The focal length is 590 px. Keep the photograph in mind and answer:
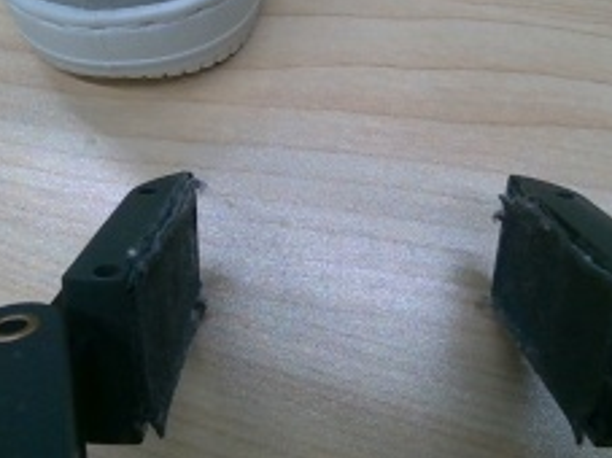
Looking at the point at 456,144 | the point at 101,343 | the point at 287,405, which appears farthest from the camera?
the point at 456,144

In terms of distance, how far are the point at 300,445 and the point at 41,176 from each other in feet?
0.241

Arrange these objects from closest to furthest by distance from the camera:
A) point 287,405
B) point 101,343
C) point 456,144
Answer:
point 101,343, point 287,405, point 456,144

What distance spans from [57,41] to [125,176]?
30 mm

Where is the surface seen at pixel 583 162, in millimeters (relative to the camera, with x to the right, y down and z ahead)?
(58, -14, 122)

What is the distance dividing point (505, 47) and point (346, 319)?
7.7cm

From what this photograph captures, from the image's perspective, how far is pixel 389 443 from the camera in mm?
98

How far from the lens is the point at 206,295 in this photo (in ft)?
0.356

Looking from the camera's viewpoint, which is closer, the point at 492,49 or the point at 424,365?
the point at 424,365

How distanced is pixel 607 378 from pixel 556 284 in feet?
0.045

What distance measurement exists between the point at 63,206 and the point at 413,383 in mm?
75

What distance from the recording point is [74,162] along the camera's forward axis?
120 mm

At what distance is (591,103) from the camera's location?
0.129 meters

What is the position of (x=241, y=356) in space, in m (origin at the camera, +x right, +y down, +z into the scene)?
(-0.011, 0.022, 0.103)

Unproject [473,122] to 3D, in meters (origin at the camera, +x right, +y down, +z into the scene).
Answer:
(0.036, -0.023, 0.127)

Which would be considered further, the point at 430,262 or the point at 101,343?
the point at 430,262

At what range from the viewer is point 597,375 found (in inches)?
2.71

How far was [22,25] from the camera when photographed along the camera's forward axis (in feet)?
0.386

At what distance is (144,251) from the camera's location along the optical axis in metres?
0.070

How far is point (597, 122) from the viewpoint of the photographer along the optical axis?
12.7cm

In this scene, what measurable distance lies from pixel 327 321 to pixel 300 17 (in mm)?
76

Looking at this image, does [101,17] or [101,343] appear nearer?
[101,343]

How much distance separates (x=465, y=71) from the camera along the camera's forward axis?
13.3 centimetres
